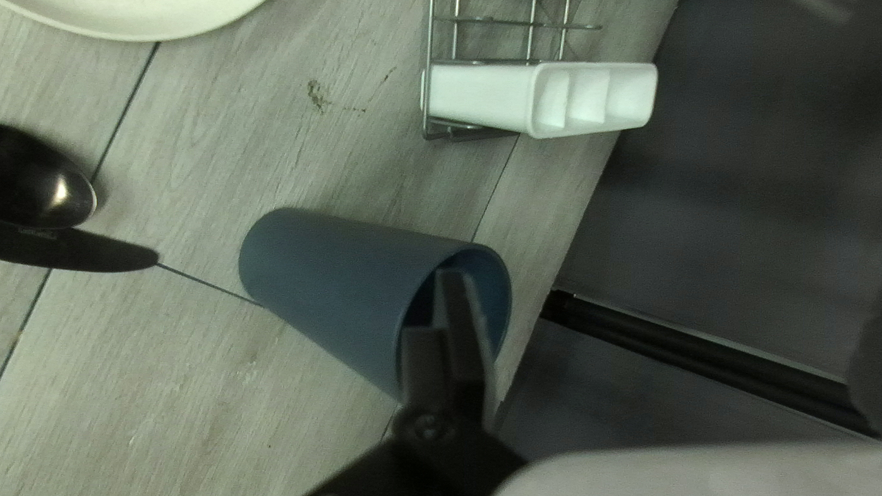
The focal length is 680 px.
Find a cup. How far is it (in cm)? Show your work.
Position in the image: (343, 266)
Endpoints: (357, 371), (385, 227)
Size in the image = sqrt((385 - 357)^2 + (371 - 227)^2) = 147 px
True size ≈ 7.4 cm
Depth = focal length * true size / size in the image = 680 * 7.4 / 147 = 34.2 cm
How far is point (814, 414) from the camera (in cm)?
59.4
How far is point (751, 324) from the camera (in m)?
0.64
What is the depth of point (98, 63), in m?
0.32
